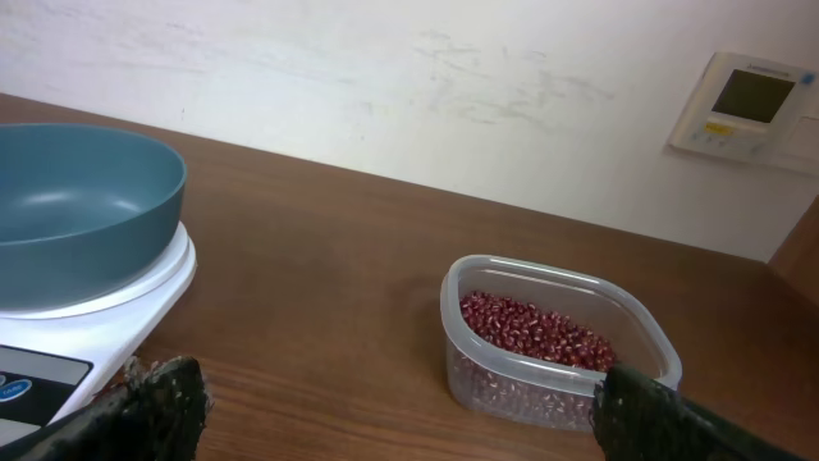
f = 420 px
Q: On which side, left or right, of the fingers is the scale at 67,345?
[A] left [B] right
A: A
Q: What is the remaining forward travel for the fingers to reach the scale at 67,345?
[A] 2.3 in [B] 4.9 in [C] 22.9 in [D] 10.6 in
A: B
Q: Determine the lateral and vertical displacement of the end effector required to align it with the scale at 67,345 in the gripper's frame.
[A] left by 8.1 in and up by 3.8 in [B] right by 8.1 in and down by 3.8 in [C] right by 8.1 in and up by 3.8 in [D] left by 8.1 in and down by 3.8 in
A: D
